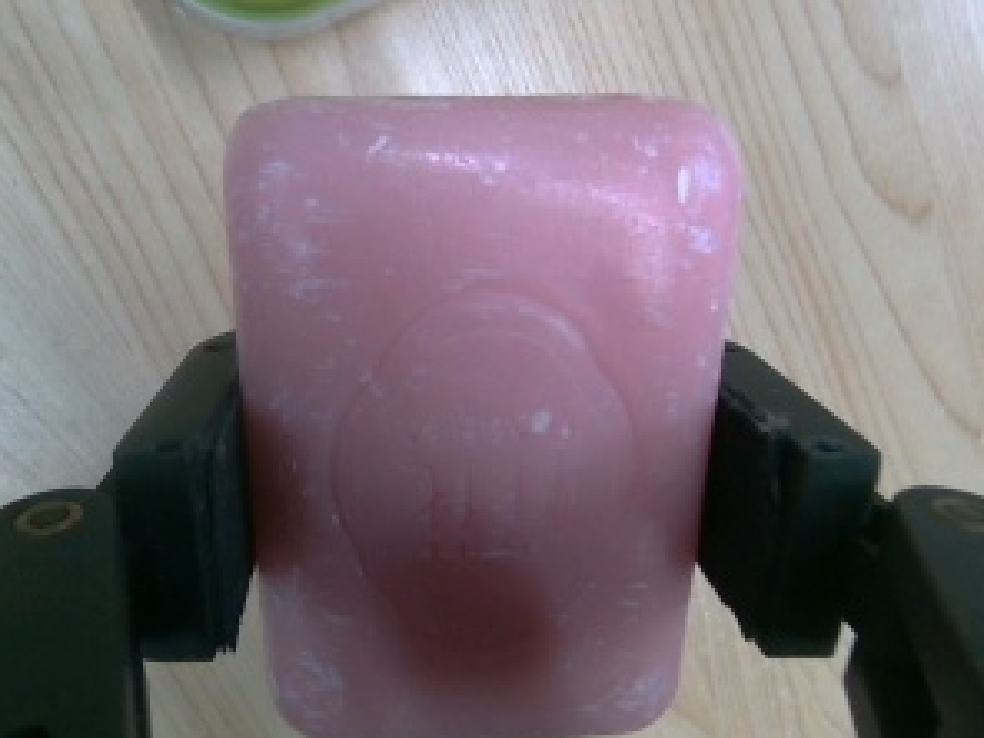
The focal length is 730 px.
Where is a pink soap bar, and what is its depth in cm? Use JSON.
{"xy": [480, 241], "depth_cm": 6.5}
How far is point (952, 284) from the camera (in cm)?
17.5
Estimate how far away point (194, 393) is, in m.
0.076
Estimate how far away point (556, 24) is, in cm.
14.9
